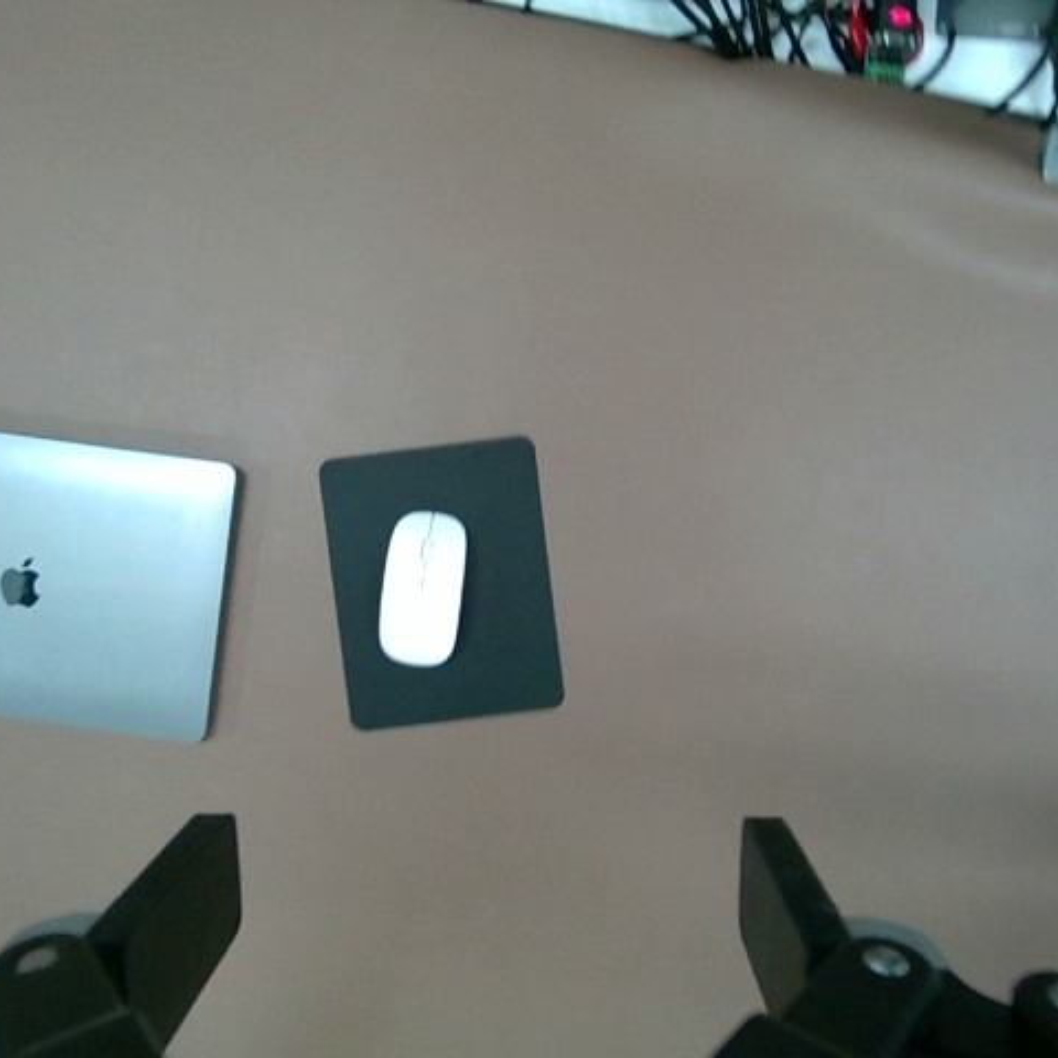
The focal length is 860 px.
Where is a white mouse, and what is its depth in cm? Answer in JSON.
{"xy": [426, 567], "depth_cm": 62.6}
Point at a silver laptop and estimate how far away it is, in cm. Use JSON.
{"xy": [29, 578], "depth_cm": 63.4}
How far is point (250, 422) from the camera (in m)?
0.64
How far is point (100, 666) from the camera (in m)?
0.64
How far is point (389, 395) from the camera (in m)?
0.65
